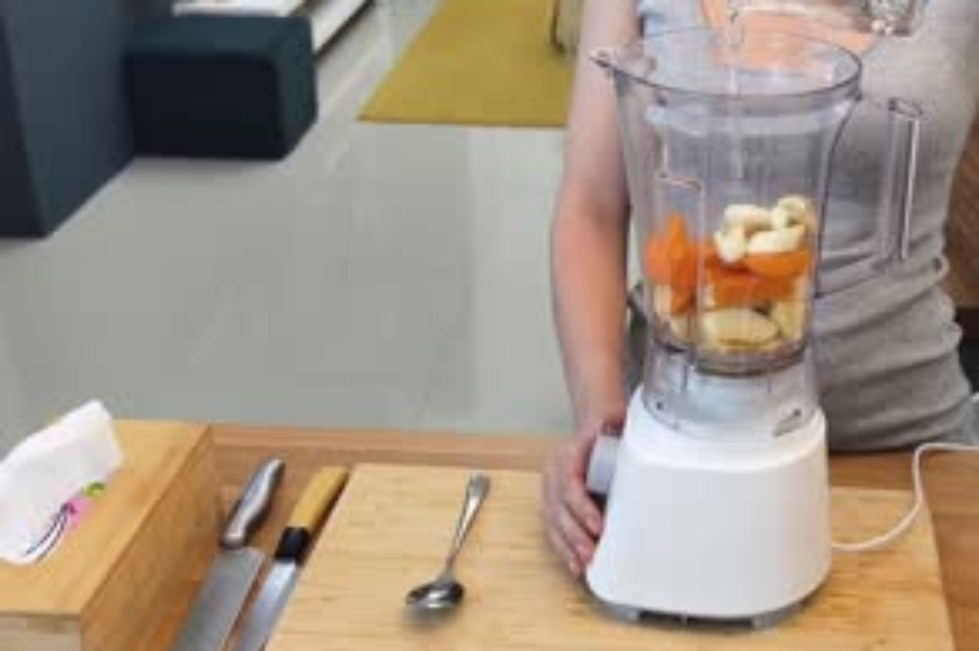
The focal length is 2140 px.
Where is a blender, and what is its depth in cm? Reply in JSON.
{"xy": [729, 320], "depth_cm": 127.1}
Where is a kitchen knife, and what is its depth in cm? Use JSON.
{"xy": [219, 595], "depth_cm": 132.6}
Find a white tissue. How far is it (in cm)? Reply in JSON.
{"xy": [38, 484], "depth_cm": 126.4}
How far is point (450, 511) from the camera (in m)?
1.383
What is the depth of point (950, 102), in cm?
150.8
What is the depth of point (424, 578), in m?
1.319
